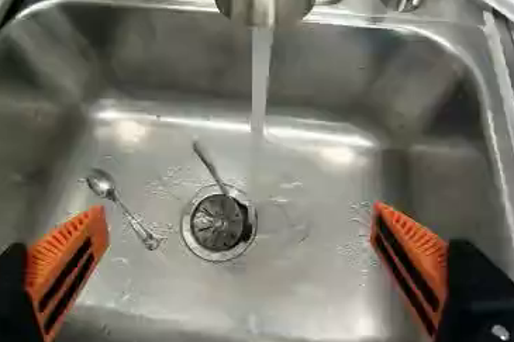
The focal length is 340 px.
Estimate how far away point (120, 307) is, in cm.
45.5
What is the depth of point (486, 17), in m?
0.37
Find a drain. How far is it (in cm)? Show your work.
Pixel: (218, 223)
Opposite edges: (218, 187), (218, 261)
Span in the image = 261 - 187 = 74 px
True span ≈ 10.7 cm
Depth = focal length · true span / span in the image = 340 · 10.7 / 74 = 49.2 cm
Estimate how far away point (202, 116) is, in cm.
54.3
